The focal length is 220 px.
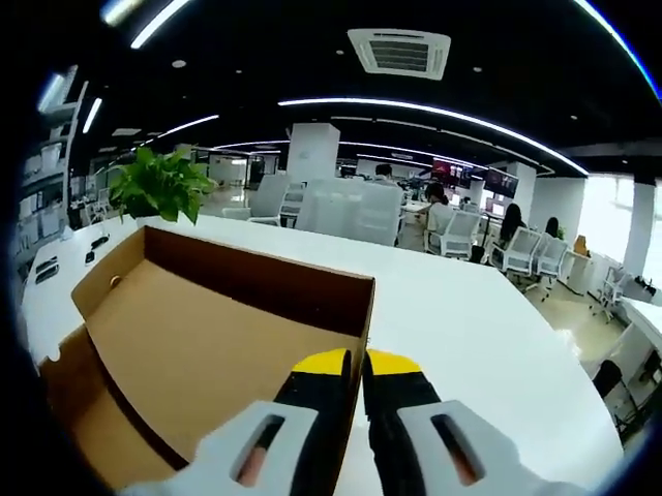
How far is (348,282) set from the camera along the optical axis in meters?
0.154

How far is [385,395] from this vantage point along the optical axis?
0.068 meters

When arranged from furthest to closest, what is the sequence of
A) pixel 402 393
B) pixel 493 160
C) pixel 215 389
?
pixel 493 160 > pixel 215 389 > pixel 402 393

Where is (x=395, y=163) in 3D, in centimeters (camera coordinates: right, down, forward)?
(100.7, -187.4, 433.3)

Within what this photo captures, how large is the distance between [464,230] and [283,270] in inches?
103.61

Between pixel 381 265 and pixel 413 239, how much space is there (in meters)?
2.241

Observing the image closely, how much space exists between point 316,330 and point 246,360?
5.9 centimetres

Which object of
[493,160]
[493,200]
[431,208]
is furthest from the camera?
[493,160]

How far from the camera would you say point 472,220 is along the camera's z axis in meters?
2.290

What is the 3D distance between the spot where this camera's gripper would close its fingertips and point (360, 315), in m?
0.035

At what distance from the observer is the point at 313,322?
169 mm

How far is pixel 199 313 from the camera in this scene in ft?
0.509

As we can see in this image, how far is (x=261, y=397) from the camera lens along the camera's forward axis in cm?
10.7

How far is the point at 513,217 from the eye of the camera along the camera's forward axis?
6.858ft

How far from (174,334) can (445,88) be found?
3479mm

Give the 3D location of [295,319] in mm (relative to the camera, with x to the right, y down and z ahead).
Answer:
(-43, 56, 167)

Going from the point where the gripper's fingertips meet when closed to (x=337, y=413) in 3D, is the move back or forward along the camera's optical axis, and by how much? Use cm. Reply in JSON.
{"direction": "back", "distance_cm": 6.9}

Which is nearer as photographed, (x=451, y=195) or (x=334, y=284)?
(x=334, y=284)

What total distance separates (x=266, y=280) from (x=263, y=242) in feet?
2.029

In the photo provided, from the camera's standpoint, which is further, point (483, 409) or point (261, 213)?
point (261, 213)

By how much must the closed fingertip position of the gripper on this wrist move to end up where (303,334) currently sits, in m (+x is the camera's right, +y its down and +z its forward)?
(-0.046, 0.008, 0.029)

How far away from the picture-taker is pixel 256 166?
4234mm

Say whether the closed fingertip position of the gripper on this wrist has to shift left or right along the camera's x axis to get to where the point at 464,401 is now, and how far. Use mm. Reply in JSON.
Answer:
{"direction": "right", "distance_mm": 143}

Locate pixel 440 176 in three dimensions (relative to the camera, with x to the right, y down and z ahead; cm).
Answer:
(134.6, -110.7, 288.0)

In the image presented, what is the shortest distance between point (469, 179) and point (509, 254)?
4.180 ft

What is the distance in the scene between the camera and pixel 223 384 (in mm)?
108

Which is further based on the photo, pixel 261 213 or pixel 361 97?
pixel 361 97
